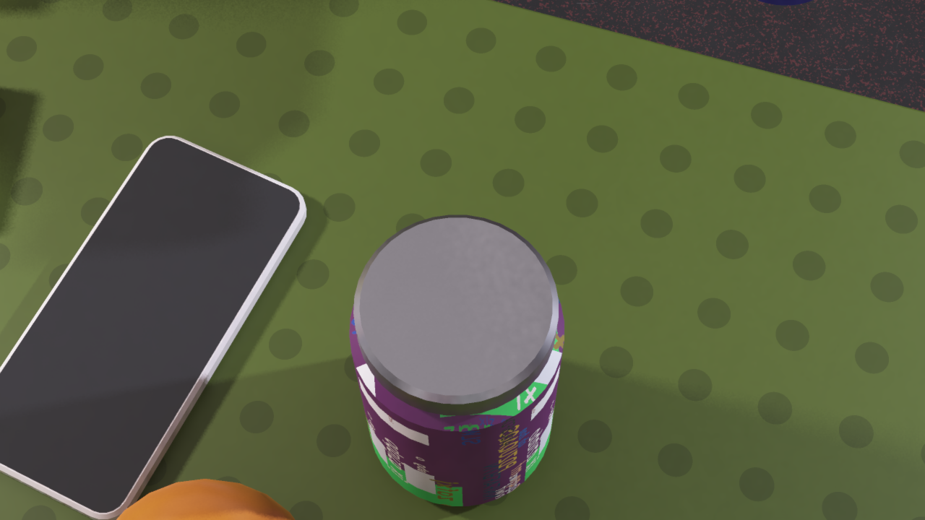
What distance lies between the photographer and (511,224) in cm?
58.2

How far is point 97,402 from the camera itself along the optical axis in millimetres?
544

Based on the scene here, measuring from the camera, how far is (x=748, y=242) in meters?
0.58

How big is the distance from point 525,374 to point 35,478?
20.7 cm

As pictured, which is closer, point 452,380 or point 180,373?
point 452,380

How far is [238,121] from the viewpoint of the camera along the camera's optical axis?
60.3 cm

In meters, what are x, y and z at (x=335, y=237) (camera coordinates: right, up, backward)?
(-0.051, 0.009, -0.580)

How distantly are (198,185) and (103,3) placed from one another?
4.21 inches

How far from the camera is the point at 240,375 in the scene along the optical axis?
0.56 metres

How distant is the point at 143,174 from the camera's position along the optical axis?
0.58m

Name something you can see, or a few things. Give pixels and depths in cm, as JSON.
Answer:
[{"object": "phone", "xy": [140, 325], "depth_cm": 55.6}]

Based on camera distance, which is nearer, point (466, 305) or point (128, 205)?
point (466, 305)

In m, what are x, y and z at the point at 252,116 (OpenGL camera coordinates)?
(-0.088, 0.060, -0.604)

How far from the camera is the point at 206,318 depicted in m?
0.56

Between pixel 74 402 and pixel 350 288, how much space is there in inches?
4.48

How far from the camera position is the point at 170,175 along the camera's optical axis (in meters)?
0.58

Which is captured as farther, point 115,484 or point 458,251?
point 115,484

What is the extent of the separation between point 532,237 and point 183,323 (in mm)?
142
